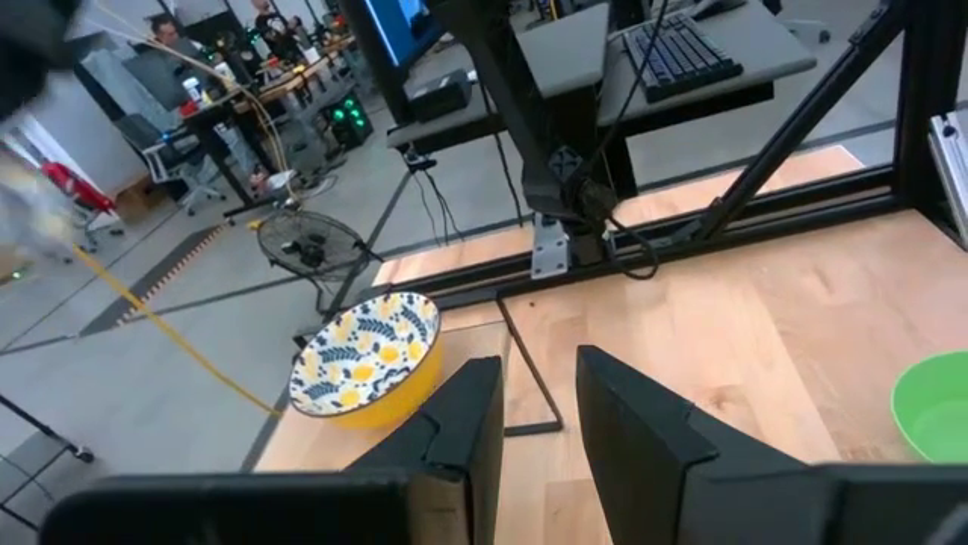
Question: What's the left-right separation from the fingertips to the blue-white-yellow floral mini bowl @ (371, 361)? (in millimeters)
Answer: 104 to the left

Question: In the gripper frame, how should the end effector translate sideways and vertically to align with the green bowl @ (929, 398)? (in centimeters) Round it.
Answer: 32 to the right, 15 down

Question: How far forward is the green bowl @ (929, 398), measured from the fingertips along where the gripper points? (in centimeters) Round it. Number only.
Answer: 21

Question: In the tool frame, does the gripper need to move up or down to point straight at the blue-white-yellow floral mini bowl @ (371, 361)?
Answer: down

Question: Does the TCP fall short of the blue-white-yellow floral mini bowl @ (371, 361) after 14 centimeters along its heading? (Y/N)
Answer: Y

